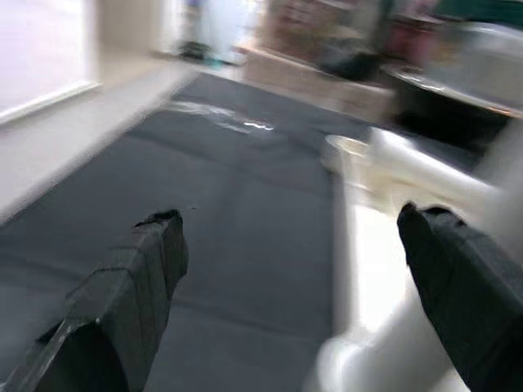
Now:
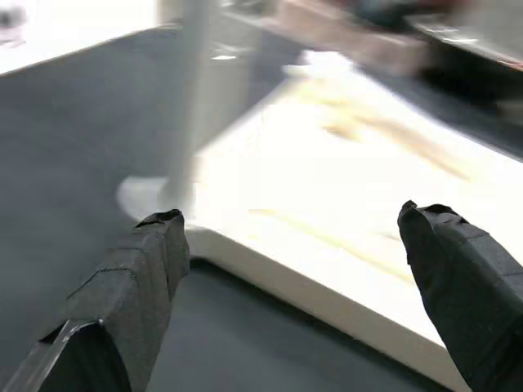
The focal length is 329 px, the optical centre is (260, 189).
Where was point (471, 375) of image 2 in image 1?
on the gripper
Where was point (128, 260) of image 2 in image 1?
on the gripper
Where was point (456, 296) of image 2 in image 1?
on the gripper
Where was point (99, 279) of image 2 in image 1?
on the gripper
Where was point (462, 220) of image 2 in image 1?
on the gripper
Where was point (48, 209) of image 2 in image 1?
out of view
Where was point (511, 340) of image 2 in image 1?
on the gripper
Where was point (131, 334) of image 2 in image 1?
on the gripper
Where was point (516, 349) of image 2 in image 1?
on the gripper
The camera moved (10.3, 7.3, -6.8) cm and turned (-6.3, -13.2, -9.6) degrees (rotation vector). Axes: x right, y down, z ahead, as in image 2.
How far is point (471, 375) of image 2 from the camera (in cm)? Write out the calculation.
Match in image 1: it moves with the camera, so can't triangulate
Depth ≈ 7.0 cm
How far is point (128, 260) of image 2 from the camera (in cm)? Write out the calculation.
Match in image 1: it moves with the camera, so can't triangulate
Depth ≈ 7.0 cm
